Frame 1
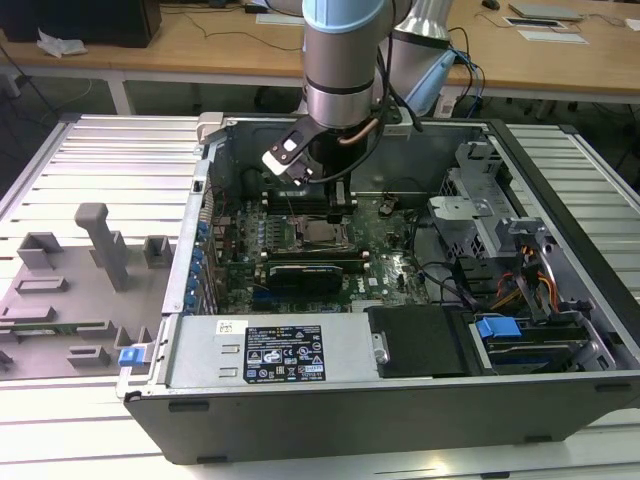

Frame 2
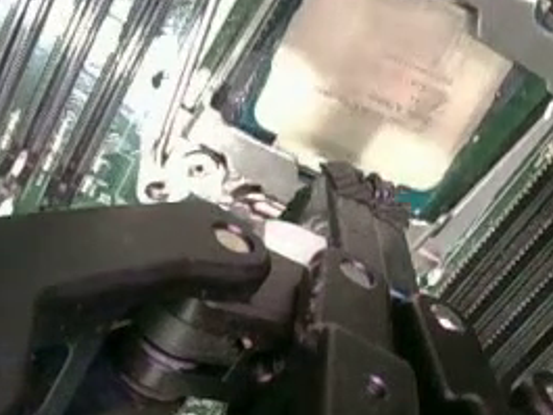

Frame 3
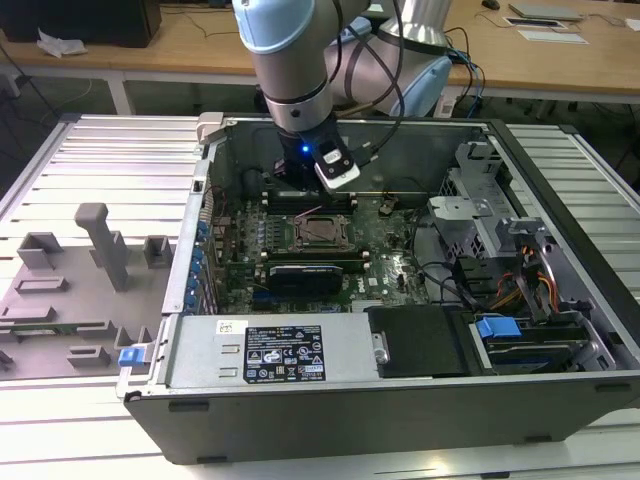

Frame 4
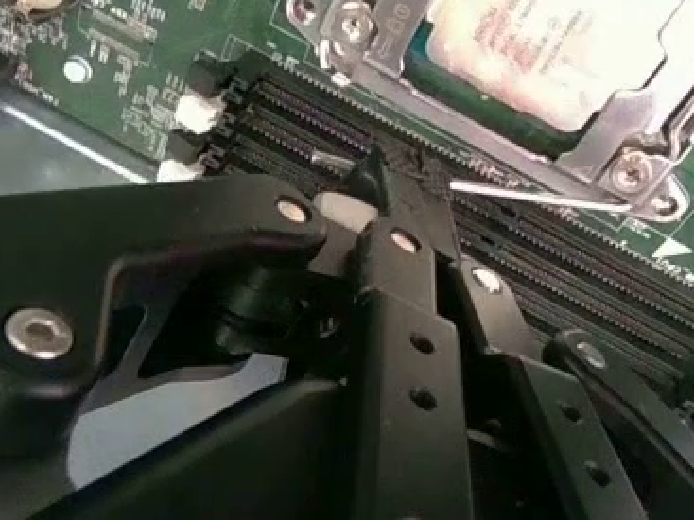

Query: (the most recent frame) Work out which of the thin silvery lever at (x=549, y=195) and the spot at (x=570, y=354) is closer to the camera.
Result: spot at (x=570, y=354)
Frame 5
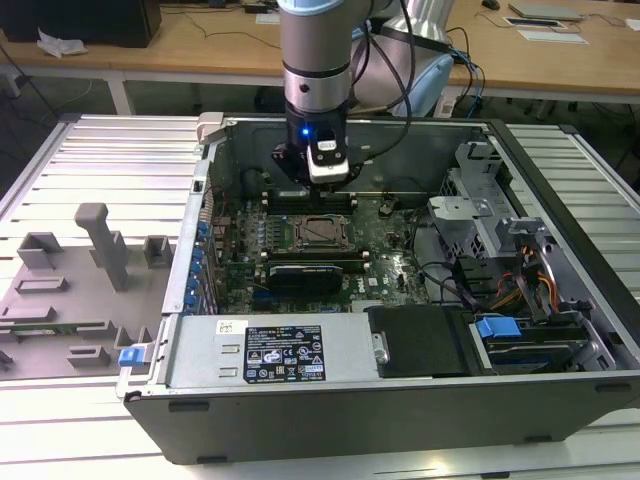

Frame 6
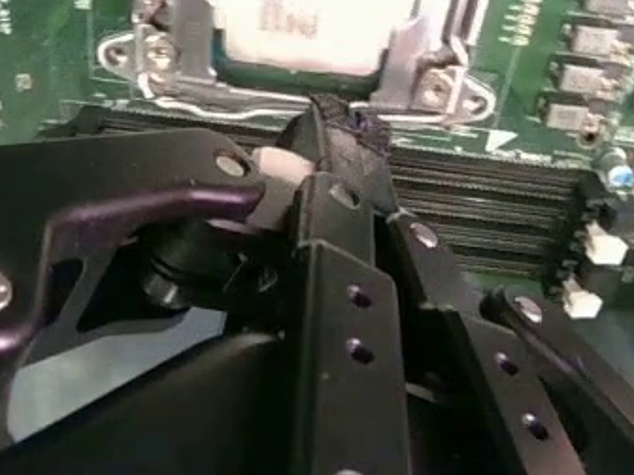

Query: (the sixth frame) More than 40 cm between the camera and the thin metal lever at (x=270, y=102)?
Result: No
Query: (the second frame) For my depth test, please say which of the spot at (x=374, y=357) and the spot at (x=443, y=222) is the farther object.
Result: spot at (x=443, y=222)
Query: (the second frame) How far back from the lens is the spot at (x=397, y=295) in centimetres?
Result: 13
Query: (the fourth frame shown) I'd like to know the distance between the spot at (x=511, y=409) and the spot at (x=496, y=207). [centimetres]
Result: 9
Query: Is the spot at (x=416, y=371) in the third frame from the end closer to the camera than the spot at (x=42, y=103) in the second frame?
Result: Yes
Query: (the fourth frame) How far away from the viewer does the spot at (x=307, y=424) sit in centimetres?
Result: 8
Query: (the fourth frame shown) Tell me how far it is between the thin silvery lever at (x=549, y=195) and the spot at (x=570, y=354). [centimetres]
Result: 7
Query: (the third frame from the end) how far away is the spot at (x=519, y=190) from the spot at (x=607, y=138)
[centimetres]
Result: 3
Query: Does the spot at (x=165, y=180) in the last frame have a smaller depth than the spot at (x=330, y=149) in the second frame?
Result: Yes
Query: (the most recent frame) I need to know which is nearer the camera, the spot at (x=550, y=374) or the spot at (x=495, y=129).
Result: spot at (x=550, y=374)
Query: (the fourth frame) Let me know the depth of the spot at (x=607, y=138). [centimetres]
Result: 16
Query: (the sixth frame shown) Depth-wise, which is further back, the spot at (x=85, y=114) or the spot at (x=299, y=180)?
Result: spot at (x=85, y=114)
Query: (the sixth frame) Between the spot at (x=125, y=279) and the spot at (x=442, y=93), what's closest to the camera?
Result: spot at (x=125, y=279)
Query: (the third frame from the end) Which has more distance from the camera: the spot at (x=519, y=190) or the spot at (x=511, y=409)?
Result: spot at (x=519, y=190)
